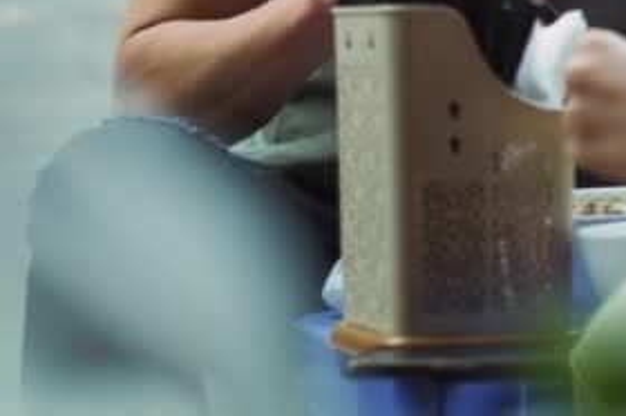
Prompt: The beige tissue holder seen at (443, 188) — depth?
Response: ~75.3 inches

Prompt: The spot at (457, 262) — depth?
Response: ~75.6 inches

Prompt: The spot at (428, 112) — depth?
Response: ~74.8 inches

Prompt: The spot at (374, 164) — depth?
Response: ~75.6 inches

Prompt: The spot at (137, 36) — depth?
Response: ~95.3 inches

